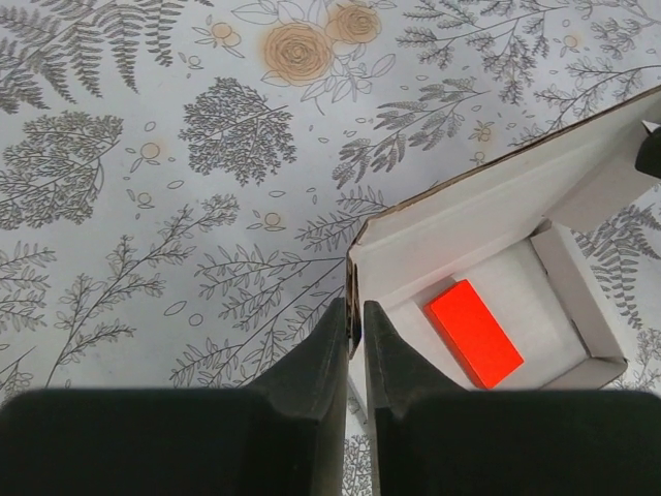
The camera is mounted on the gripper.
(1) Find the depth of pixel 27,135. (Unit: millimeters) Answer in JSON.
Solution: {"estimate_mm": 234}
(2) Tell me how far into the scene pixel 74,55 sits, measured from the camera. (Unit: millimeters) Answer in JSON.
Solution: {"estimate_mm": 246}
(3) Quick check: how far is pixel 391,52 from pixel 165,230, in millimeters? Answer in JSON.
Solution: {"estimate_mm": 164}
(4) Estimate how far pixel 270,243 lies from pixel 74,55 in the physical scene. (Unit: millimeters) Answer in JSON.
Solution: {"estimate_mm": 145}
(5) Pixel 220,192 is how far from the camera, in millimeters? Answer in JSON.
Solution: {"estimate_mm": 235}
